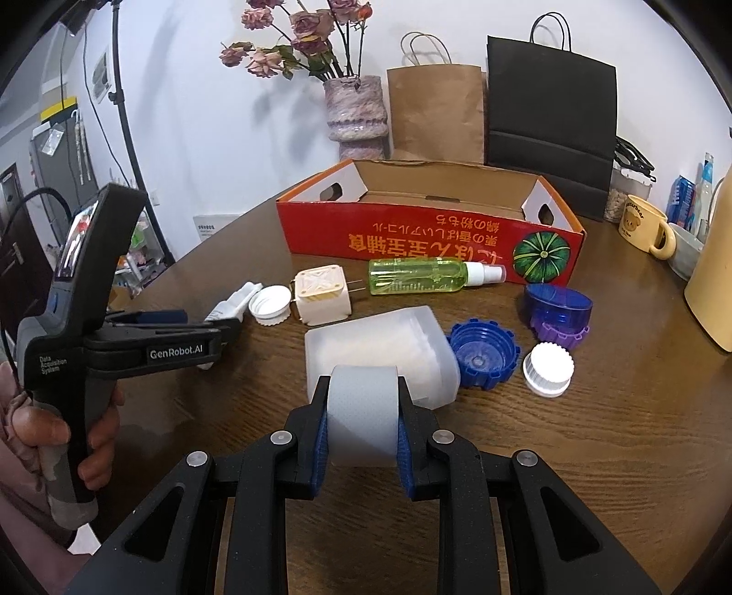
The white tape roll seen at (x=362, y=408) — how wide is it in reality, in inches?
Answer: 1.0 in
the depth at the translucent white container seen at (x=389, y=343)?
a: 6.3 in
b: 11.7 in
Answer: a: 6.3 in
